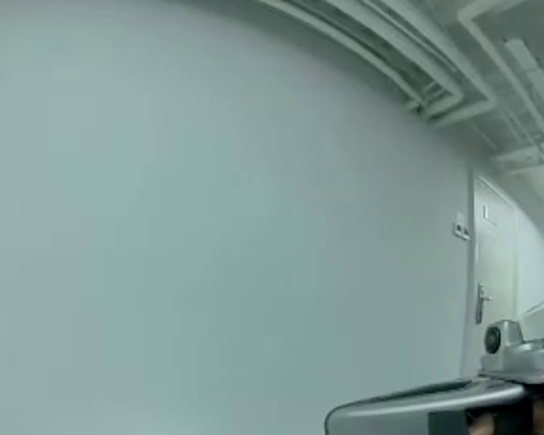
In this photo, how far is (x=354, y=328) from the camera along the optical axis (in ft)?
4.201

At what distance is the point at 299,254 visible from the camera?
1250 mm

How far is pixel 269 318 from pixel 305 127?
92.6 cm

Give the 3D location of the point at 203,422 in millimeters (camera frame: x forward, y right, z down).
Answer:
(882, -284, 754)

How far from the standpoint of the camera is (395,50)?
5.513 ft

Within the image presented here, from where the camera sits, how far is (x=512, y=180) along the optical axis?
2664mm

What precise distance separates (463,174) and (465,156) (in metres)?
0.207

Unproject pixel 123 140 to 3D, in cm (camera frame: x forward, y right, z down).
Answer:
(105.7, -54.5, -30.5)

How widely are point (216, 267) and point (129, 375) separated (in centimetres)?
50.6

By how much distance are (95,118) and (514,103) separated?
255.2 cm

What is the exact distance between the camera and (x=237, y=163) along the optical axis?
123.0cm

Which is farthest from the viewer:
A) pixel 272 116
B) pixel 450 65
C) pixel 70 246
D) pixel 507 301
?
pixel 507 301

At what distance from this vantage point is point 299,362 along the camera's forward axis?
1115 millimetres

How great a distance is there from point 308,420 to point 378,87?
1.974m

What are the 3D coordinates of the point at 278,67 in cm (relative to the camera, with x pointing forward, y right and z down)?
(146.6, 2.4, -76.4)

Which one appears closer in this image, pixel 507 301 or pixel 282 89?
pixel 282 89

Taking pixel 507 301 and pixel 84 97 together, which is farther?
pixel 507 301

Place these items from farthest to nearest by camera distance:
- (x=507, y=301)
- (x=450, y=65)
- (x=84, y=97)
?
(x=507, y=301)
(x=450, y=65)
(x=84, y=97)

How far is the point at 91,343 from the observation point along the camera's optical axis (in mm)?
824

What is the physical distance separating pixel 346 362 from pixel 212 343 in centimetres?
67.2

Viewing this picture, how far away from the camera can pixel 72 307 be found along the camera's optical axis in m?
0.835

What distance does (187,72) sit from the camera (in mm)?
1242

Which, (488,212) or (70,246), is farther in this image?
(488,212)
